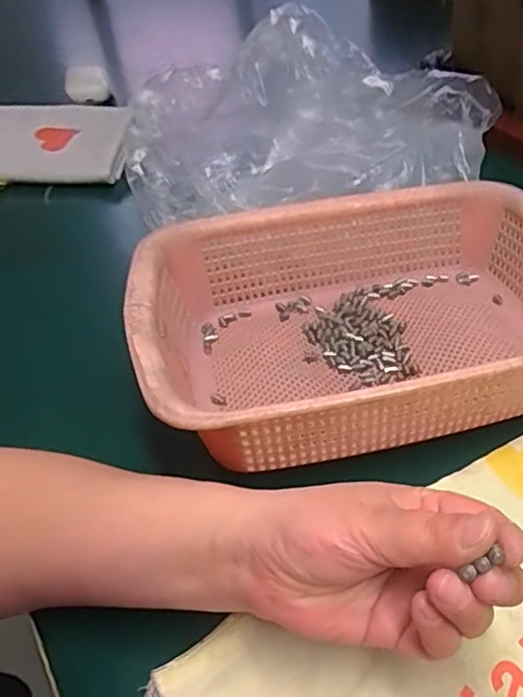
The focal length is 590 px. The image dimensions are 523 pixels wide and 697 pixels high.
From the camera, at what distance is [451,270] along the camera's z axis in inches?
19.44

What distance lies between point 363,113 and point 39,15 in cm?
102.8

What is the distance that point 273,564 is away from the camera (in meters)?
0.23

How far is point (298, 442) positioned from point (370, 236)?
215 mm

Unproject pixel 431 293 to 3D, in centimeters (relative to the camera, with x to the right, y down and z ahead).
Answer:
(14.4, -4.0, 48.1)

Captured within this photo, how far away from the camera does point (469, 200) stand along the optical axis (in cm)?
46.6

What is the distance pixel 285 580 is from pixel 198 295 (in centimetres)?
28.2

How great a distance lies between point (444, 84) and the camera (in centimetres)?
53.9

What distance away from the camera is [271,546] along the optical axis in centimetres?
23.2

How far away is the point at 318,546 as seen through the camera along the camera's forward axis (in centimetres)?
21.8

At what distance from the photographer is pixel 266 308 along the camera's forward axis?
488mm

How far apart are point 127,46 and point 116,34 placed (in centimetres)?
2.9

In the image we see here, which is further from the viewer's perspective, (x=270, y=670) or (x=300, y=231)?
(x=300, y=231)

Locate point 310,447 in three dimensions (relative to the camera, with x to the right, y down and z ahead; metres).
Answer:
(0.031, 0.059, 0.332)

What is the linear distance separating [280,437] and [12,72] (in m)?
1.43

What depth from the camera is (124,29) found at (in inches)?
57.18

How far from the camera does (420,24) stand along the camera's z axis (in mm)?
1256

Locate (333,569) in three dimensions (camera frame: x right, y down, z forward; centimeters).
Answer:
(3.0, 8.8, 21.9)

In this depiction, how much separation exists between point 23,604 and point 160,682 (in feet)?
0.26
